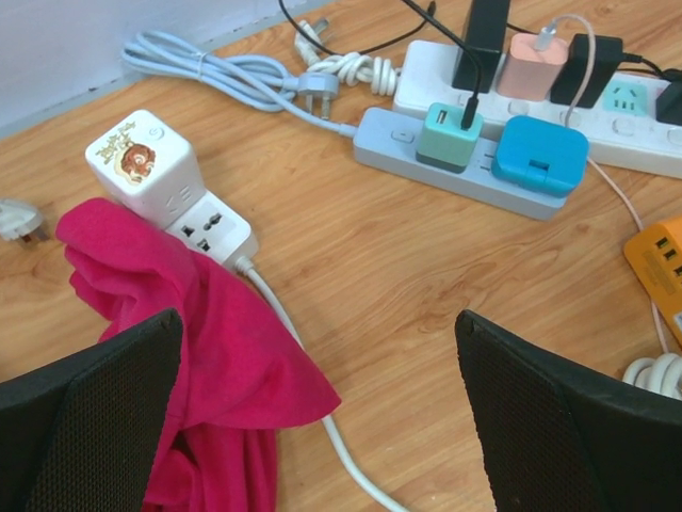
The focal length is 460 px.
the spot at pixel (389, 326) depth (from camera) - 35 cm
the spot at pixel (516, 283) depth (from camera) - 36 cm
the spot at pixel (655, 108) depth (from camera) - 39 cm
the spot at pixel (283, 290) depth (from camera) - 36 cm
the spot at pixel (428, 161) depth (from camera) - 37 cm
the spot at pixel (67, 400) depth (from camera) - 8 cm
